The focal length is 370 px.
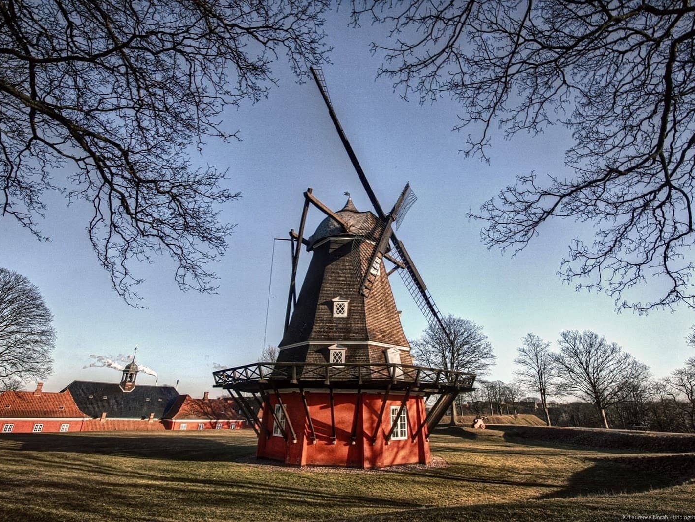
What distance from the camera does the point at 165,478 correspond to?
1096 centimetres

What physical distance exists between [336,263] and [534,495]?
10.3 meters

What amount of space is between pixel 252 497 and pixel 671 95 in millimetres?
10713

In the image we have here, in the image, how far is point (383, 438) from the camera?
13.0 m

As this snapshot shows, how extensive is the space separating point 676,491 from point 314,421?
377 inches

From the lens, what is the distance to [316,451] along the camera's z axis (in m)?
12.8

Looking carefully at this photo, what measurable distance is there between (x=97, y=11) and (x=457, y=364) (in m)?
33.3

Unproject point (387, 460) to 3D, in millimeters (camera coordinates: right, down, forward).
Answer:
(1399, 6937, 12842)

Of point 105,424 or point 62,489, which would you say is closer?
point 62,489

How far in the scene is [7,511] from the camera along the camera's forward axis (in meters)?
7.29

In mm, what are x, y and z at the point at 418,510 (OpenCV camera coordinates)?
(1210, 4217, 6246)

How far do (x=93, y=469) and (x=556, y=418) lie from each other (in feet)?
187

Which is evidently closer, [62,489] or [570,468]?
[62,489]

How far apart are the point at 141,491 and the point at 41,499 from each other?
2.00 meters

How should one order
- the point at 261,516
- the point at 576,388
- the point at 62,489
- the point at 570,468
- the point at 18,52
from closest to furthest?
the point at 18,52 → the point at 261,516 → the point at 62,489 → the point at 570,468 → the point at 576,388

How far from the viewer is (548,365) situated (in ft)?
130

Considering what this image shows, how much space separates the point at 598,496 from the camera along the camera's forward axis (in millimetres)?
6971

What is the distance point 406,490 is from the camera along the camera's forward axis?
31.7ft

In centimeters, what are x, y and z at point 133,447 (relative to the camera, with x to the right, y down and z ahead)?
(-1152, 1006, 1985)

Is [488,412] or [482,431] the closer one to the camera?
[482,431]

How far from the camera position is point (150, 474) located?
11.5 metres

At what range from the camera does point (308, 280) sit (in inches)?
659

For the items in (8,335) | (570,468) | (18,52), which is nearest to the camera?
(18,52)
